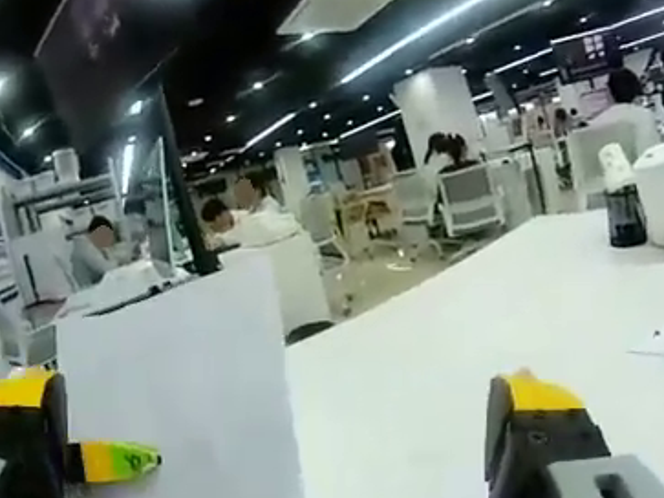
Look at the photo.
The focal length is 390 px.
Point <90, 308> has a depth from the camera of 580 mm.
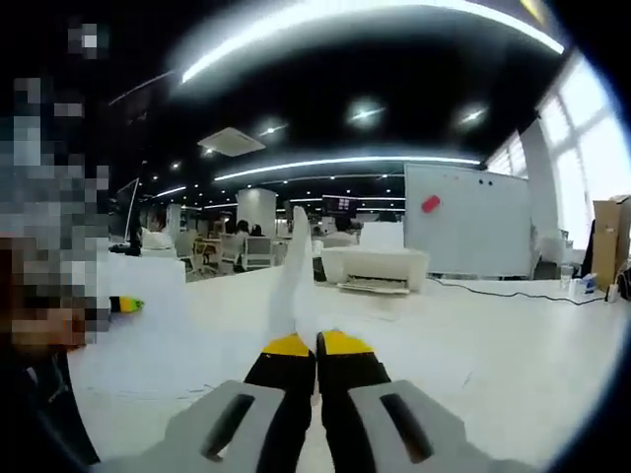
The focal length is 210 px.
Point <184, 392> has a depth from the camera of 165 mm.
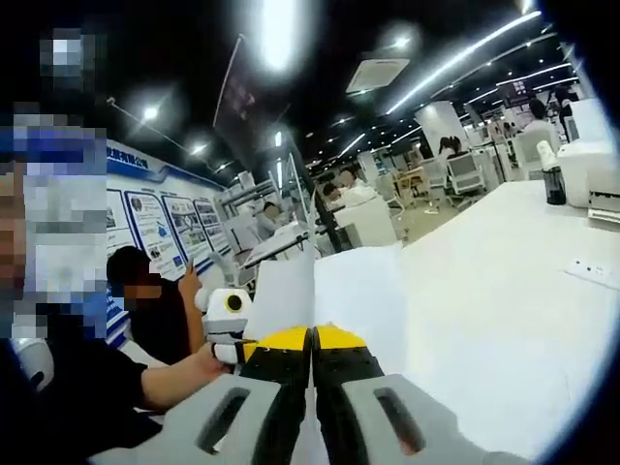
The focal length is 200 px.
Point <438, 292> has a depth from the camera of 299 mm.
